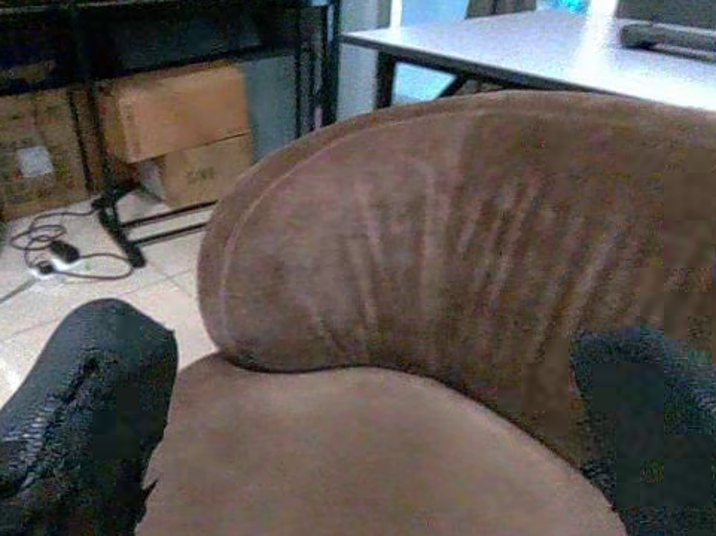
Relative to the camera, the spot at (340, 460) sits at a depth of 0.633 meters.
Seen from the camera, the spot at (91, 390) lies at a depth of 0.070 meters.
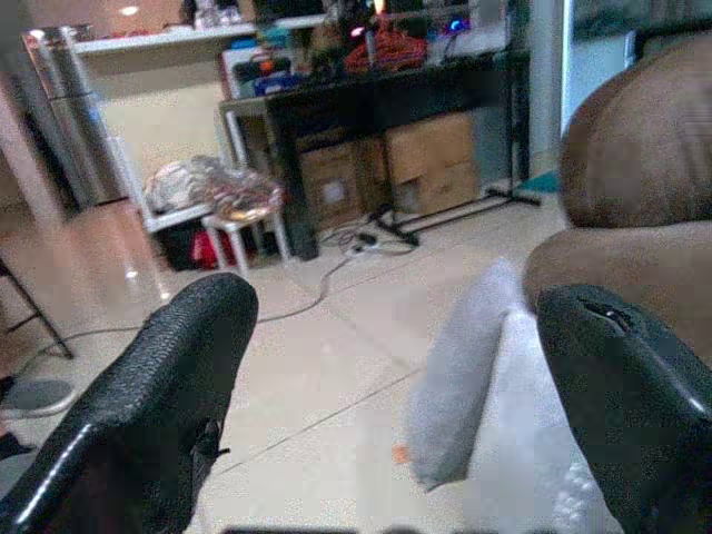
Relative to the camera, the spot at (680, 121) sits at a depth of 0.790 meters.
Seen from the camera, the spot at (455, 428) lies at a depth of 0.790 meters.
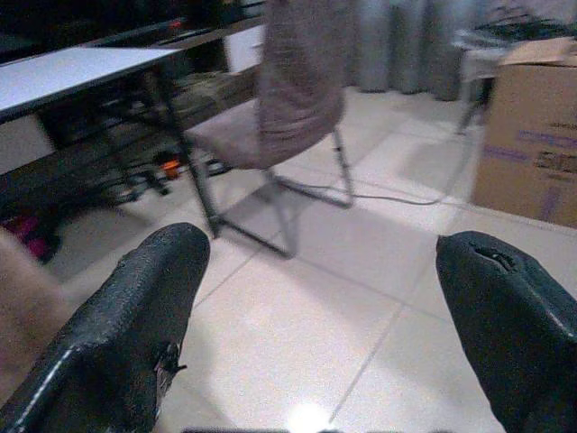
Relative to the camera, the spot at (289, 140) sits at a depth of 1.034 meters.
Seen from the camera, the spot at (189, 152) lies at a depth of 1.203 meters.
